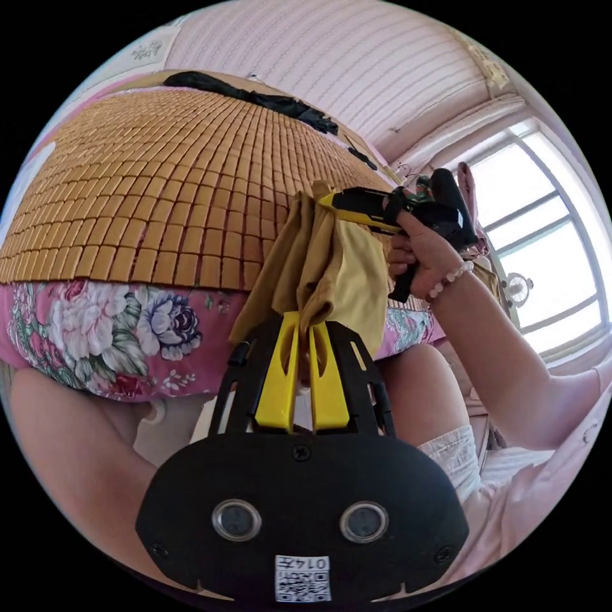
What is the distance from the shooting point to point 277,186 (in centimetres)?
30.0

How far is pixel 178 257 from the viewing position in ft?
0.567

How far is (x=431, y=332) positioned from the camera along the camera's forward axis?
0.549 m

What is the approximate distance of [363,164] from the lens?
80.2 cm

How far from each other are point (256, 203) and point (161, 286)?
7.68 inches

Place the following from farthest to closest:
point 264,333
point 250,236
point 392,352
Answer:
1. point 392,352
2. point 250,236
3. point 264,333

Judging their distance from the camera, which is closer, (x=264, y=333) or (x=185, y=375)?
(x=264, y=333)

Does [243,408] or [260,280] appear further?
[260,280]

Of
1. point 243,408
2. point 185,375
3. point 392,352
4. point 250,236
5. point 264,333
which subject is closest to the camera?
point 243,408

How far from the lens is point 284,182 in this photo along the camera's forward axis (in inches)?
12.62

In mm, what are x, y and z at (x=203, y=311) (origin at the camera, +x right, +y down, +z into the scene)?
(-119, -1, 181)

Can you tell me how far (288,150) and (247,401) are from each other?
0.603 metres

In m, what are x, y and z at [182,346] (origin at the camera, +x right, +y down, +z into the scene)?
(-0.135, 0.036, 0.161)

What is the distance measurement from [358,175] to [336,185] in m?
0.293

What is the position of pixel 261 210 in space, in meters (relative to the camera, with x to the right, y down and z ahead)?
(-0.080, -0.165, 0.259)

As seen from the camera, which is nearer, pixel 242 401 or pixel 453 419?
pixel 242 401

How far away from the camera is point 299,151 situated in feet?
1.396

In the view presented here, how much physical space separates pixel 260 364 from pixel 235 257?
0.178 metres

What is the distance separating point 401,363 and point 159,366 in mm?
493

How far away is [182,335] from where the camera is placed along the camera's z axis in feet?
0.529

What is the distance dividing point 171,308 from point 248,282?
0.316 ft

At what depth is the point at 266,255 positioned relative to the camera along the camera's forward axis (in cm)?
24.0

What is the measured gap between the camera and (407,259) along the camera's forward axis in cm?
19.6
